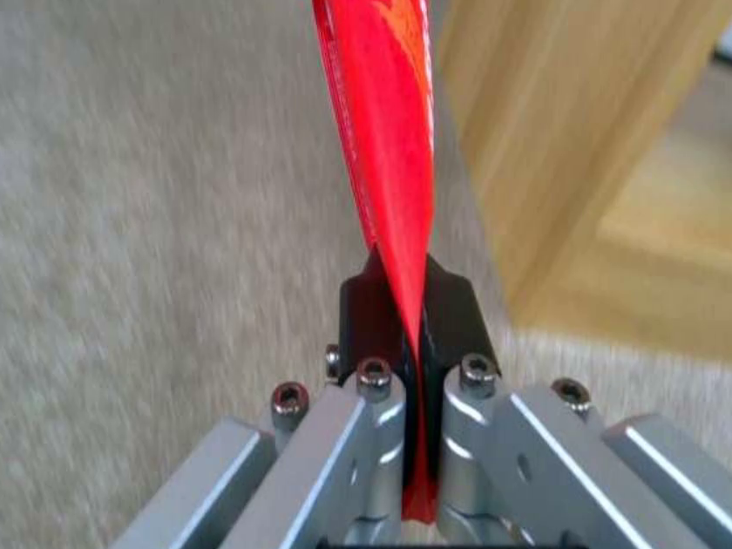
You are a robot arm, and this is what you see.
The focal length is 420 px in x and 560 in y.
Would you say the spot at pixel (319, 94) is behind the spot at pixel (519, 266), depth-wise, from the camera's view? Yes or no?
yes

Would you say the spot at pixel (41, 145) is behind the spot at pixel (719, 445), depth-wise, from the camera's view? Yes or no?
no

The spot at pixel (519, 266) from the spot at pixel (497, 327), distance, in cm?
4.5

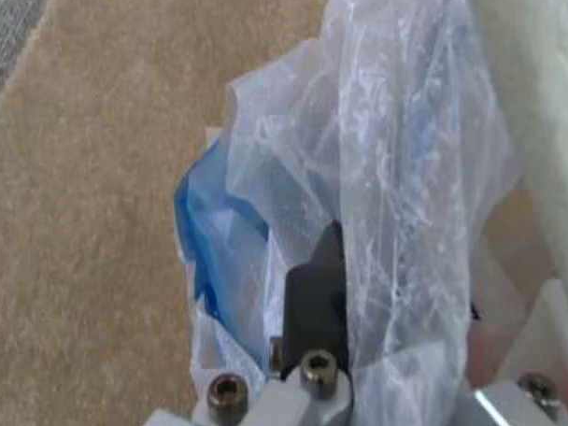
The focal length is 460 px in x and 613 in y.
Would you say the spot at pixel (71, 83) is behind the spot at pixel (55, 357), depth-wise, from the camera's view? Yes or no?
yes

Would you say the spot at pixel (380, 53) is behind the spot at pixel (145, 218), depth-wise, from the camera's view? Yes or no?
no

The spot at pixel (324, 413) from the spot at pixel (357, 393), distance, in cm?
0.8

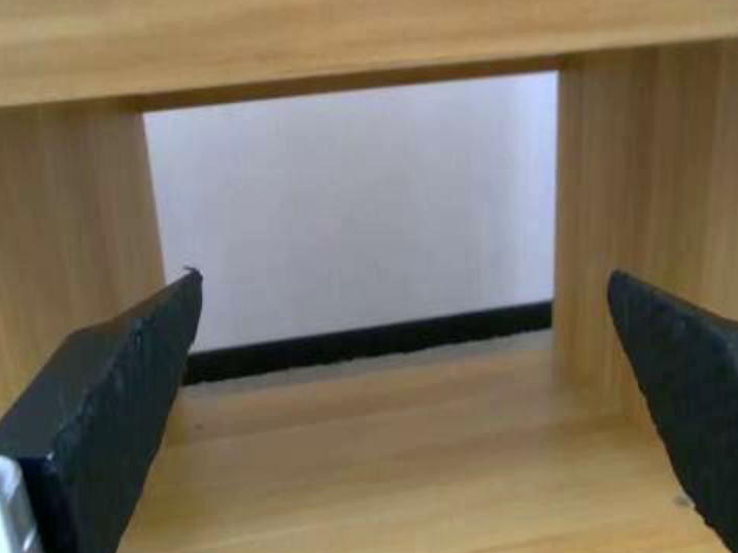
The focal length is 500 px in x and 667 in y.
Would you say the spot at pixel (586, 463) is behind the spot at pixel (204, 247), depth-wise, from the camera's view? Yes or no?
no

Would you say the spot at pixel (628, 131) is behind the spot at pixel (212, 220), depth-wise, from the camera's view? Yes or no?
no

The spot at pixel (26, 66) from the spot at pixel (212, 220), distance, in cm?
69.5

